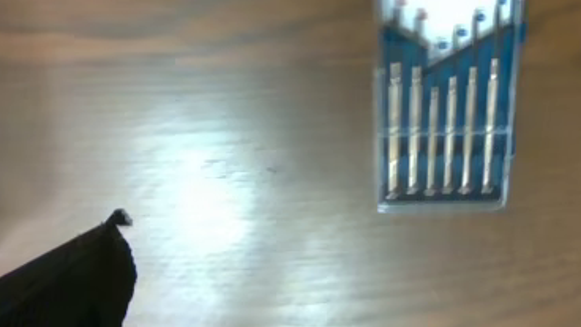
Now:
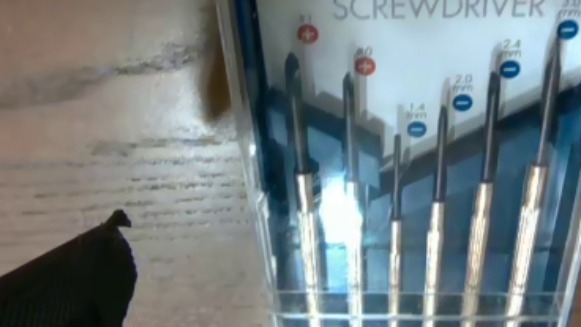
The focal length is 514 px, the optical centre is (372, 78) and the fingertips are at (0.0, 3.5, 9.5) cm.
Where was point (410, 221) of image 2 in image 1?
[441, 86]
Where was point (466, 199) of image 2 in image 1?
[465, 75]
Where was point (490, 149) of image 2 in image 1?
[474, 53]
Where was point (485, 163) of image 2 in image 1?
[472, 59]
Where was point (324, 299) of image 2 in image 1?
[402, 126]
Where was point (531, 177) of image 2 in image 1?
[492, 64]
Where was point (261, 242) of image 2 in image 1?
[377, 93]
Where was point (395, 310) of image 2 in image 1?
[432, 130]
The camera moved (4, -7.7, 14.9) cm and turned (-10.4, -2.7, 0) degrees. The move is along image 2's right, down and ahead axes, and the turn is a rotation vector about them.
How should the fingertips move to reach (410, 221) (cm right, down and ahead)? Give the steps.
Match in image 1: (441, 86)
Lens distortion: small
With the camera's turn undone = (441, 86) rotated by (10.4, 2.7, 0) degrees = (467, -8)
Disparity in y = -8 - 221 = -229 px
Pixels from centre = -8 - 78 = -86 px
Depth = (focal length * move down - pixels from centre * move ahead) / disparity = (514 * (-7.7) - (-86) * 14.9) / (-229) = (-3957.8 - (-1281.4)) / (-229) = -2676.4 / (-229) = 11.7 cm
Right of the camera = (x - centre x) * depth / focal length = (410 - 372) * 11.7 / 514 = 0.9 cm
Down from the camera = (y - centre y) * depth / focal length = (221 - 78) * 11.7 / 514 = 3.3 cm
From the fingertips = (right, down, depth) - fingertips = (0.9, 3.3, 11.7) - (0.0, 3.5, 9.5) = (0.9, -0.2, 2.2) cm
If I closed now, would that point be between the fingertips? no
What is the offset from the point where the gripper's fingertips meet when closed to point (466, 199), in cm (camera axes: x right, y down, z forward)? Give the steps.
Match in image 1: (465, 75)
Lens distortion: small
With the camera's turn undone = (465, 75) rotated by (10.4, 2.7, 0) degrees = (492, -20)
Disparity in y = -20 - 199 = -219 px
Pixels from centre = -20 - 78 = -98 px
Depth = (focal length * move down - pixels from centre * move ahead) / disparity = (514 * (-7.7) - (-98) * 14.9) / (-219) = (-3957.8 - (-1460.2)) / (-219) = -2497.6 / (-219) = 11.4 cm
Right of the camera = (x - centre x) * depth / focal length = (466 - 372) * 11.4 / 514 = 2.1 cm
Down from the camera = (y - centre y) * depth / focal length = (199 - 78) * 11.4 / 514 = 2.7 cm
From the fingertips = (right, down, depth) - fingertips = (2.1, 2.7, 11.4) - (0.0, 3.5, 9.5) = (2.1, -0.8, 1.9) cm
If I closed now, would that point be between the fingertips? no
